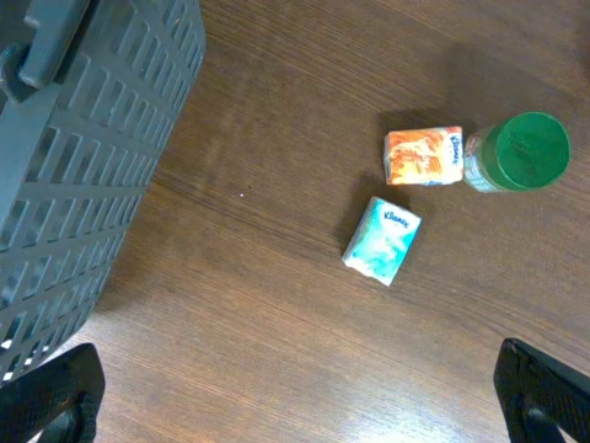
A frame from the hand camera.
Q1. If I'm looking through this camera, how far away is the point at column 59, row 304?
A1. Roughly 11.9 inches from the viewpoint.

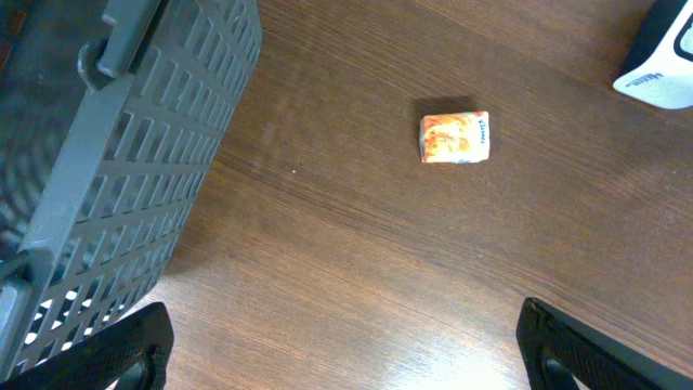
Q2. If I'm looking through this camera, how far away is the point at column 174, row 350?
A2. Roughly 16.6 inches from the viewpoint.

